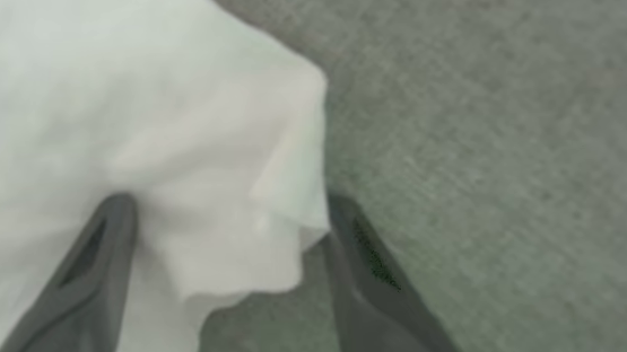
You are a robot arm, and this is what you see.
the surface at (452, 144) observed depth:
4.0 inches
the surface at (365, 183) depth:
3.8 inches
the surface at (447, 126) camera distance:
3.9 inches
sensor-to-surface at (55, 240) distance:
3.5 inches
the surface at (226, 309) z distance from camera:
3.7 inches
